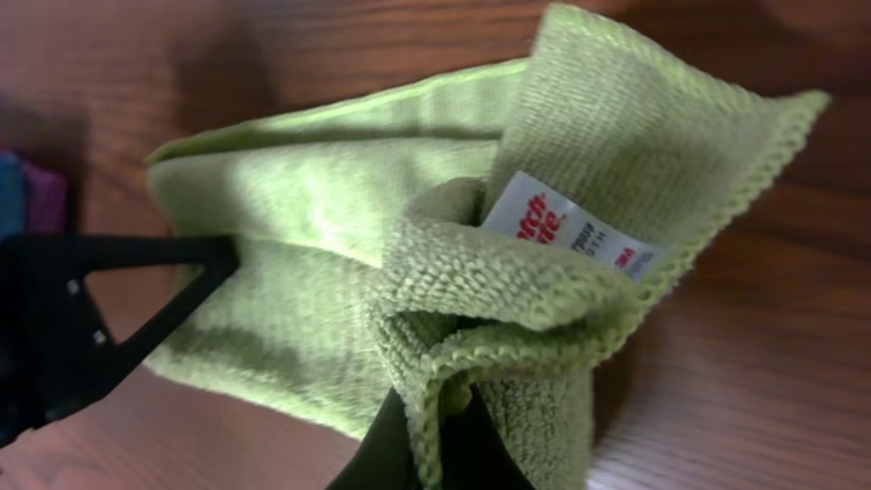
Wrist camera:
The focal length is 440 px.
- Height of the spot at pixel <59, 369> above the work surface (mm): 74
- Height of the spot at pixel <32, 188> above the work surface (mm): 19
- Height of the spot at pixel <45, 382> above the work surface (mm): 77
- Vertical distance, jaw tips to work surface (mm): 61
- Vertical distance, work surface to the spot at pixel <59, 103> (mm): 0
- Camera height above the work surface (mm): 143
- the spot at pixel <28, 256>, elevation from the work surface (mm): 77
